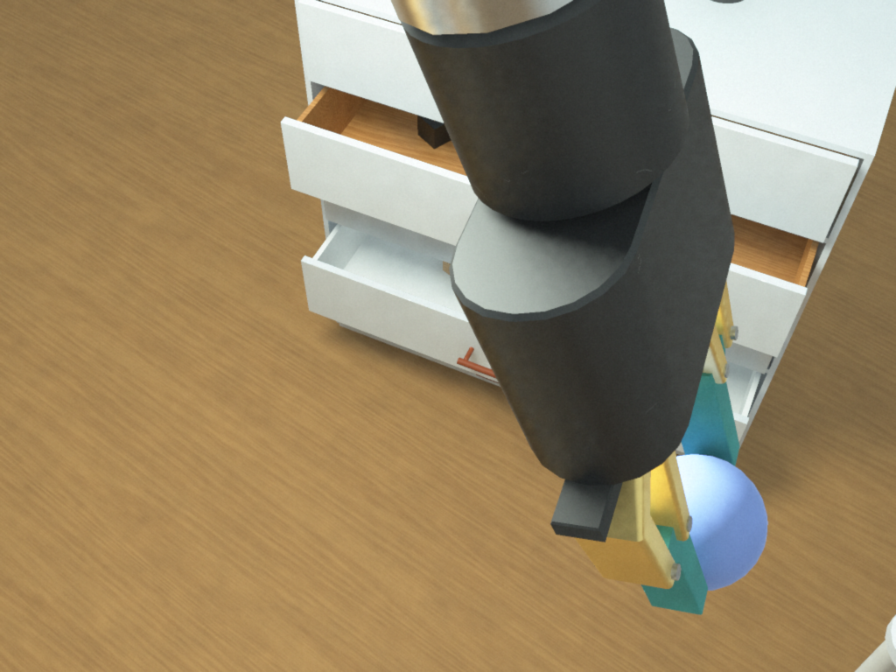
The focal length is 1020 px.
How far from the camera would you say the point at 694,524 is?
0.315 metres

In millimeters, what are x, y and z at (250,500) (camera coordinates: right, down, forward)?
(-322, 269, 1659)

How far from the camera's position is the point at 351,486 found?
1.676 metres

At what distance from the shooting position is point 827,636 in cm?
153.0

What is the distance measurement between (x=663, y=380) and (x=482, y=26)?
9.0 cm

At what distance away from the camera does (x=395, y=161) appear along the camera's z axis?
4.410 feet

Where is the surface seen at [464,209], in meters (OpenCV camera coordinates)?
(0.022, -0.169, 1.356)

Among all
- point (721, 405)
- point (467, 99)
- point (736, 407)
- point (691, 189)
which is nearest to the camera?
point (467, 99)

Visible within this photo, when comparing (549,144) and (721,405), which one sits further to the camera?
(721,405)

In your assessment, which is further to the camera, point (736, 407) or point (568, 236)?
point (736, 407)

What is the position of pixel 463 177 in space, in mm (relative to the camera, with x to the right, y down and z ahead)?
(20, -206, 1322)

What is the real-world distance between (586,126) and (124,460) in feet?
5.360

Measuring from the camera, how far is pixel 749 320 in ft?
4.201

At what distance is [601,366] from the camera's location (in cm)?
20.8

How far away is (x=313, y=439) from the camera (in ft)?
5.676

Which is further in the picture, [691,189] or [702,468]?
[702,468]

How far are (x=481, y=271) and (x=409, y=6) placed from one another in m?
0.056

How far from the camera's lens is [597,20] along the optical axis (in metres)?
0.178

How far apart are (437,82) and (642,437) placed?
0.091 m

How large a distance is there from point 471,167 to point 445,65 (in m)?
0.028

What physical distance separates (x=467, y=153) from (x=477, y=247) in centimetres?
2.0

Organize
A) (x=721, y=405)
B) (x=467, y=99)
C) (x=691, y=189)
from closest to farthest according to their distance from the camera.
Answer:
(x=467, y=99), (x=691, y=189), (x=721, y=405)

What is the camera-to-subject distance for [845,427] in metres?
1.753
